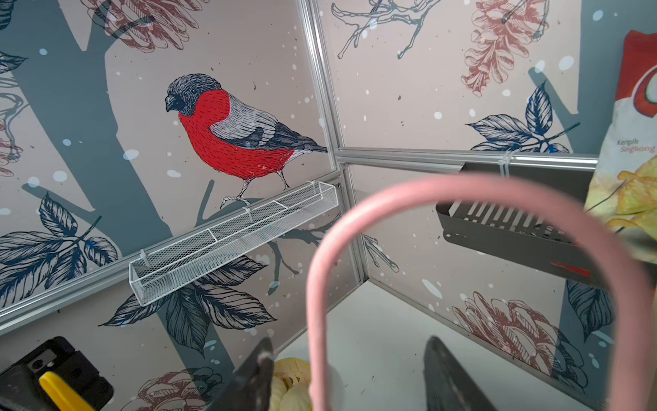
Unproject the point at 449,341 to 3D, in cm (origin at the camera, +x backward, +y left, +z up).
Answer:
(-61.7, -29.3, -30.4)

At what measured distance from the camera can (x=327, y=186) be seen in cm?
72.1

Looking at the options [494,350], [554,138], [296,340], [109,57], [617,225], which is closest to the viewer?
[617,225]

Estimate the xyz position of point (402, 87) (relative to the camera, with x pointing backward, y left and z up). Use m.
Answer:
(-0.560, -0.165, 0.241)

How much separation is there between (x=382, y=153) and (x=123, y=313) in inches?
25.08

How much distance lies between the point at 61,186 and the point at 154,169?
134 mm

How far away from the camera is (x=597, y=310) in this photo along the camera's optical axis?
43.2 centimetres

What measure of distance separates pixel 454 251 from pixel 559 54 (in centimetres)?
41.3

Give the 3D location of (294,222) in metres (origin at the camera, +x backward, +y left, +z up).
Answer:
(-0.643, 0.080, -0.037)

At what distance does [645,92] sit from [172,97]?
72.8 cm

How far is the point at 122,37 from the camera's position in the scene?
493 millimetres

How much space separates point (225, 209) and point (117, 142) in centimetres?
23.1

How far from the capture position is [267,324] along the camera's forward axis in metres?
0.77

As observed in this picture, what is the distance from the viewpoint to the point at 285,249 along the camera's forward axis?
76.5 cm

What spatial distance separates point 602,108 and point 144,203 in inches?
31.29

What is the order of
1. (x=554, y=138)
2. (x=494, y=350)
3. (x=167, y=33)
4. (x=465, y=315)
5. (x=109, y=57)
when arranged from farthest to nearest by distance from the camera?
(x=465, y=315)
(x=494, y=350)
(x=167, y=33)
(x=109, y=57)
(x=554, y=138)

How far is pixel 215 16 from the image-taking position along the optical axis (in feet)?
1.85

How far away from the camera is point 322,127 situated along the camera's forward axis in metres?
0.76

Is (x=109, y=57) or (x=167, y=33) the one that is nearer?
(x=109, y=57)

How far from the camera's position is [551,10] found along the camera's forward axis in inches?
13.31

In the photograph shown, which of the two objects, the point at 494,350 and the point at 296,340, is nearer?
the point at 494,350

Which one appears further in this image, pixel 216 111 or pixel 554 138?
pixel 216 111

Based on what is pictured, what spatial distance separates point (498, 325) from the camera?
0.59m
